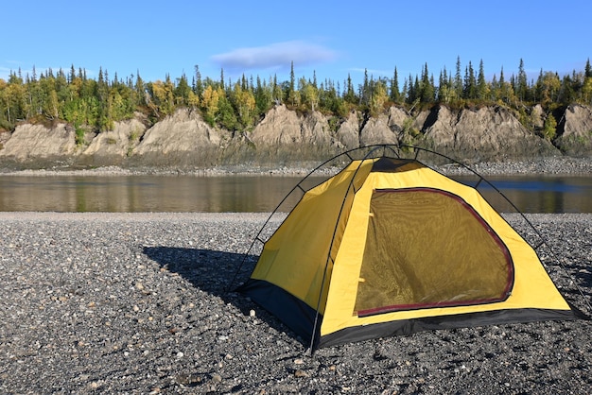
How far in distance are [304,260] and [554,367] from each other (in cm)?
376

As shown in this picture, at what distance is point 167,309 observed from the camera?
867 centimetres

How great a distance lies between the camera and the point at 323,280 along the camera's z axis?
7.30 metres

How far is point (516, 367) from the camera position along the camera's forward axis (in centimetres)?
621

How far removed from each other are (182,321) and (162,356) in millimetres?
1461

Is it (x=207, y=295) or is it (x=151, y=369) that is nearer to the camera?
(x=151, y=369)

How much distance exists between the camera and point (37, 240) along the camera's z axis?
15547mm

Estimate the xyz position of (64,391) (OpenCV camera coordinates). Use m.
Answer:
(-2.55, 2.14, 5.56)

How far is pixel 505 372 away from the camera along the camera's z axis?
19.9 feet

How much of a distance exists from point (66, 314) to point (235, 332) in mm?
2954

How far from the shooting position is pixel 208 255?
1359cm

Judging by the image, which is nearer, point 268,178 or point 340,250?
point 340,250

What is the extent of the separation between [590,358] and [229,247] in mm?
10412

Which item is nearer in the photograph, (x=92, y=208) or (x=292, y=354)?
(x=292, y=354)

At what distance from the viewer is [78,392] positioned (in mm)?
5539

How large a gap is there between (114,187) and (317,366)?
1884 inches

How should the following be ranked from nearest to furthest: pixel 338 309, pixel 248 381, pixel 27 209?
1. pixel 248 381
2. pixel 338 309
3. pixel 27 209

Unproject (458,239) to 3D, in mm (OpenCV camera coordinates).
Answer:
(2637, 684, 8203)

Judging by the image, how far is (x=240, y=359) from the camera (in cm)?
652

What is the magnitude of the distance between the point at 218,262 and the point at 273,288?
4.32 metres

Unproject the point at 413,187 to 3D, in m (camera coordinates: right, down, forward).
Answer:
(1.81, -0.15, 7.75)

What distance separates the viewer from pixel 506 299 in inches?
309

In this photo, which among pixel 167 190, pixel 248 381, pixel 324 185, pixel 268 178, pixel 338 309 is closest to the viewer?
pixel 248 381
